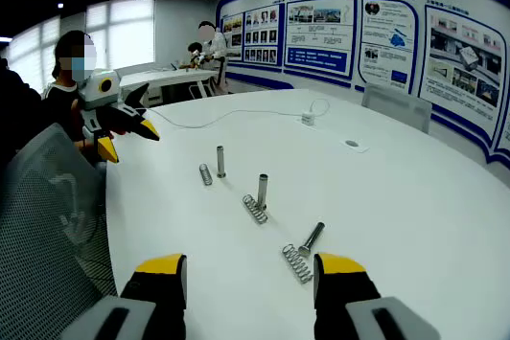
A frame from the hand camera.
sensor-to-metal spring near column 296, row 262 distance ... 21.7 cm
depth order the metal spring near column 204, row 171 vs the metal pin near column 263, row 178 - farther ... The metal spring
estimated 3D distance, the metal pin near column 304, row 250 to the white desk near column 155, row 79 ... 229.0 cm
